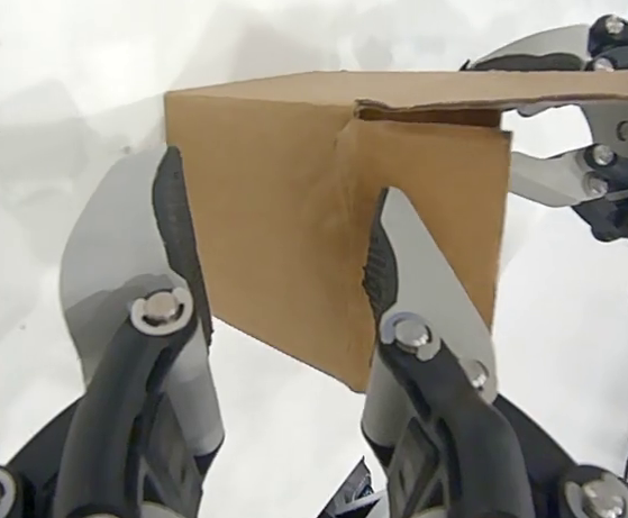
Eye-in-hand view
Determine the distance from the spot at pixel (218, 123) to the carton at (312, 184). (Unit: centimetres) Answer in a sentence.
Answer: The 3D distance between the spot at pixel (218, 123) and the carton at (312, 184) comes to 4.1cm.
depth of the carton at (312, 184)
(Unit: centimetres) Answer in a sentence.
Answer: The carton at (312, 184) is at a depth of 14.1cm.
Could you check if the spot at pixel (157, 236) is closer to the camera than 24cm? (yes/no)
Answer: yes
